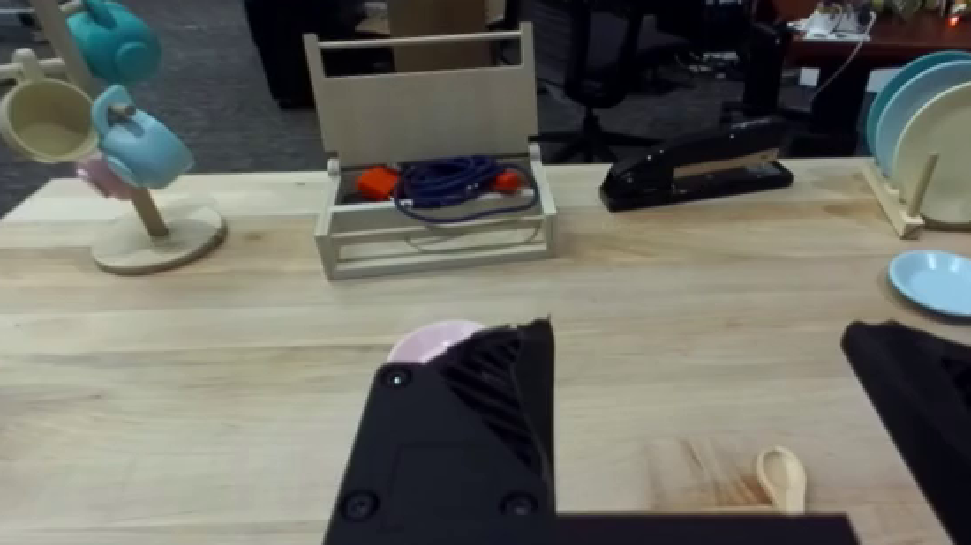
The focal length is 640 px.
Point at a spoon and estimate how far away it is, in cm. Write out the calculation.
Position in the image: (781, 473)
Edge pixels: (760, 480), (805, 480)
Span in the image = 805 - 760 = 45 px
Actual span ≈ 2.4 cm
Distance = focal length × actual span / span in the image = 640 × 2.4 / 45 = 34.1 cm
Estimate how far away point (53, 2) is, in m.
0.43
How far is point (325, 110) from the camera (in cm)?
53.4
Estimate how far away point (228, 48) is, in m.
3.56
